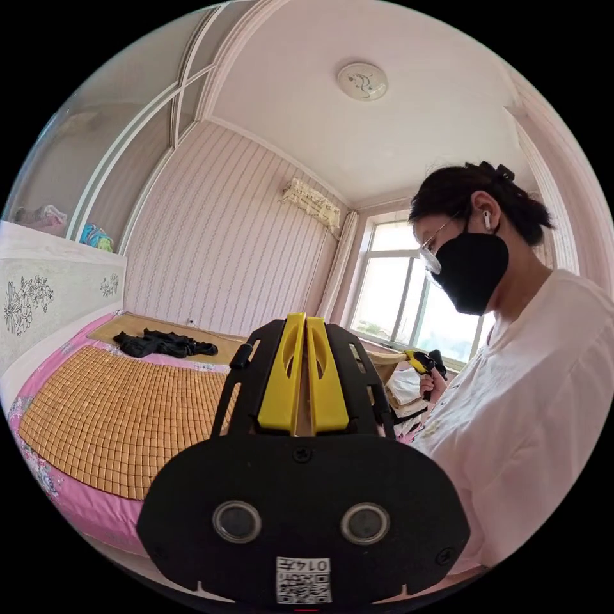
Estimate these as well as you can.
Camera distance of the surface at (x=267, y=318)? approximately 243.3 centimeters
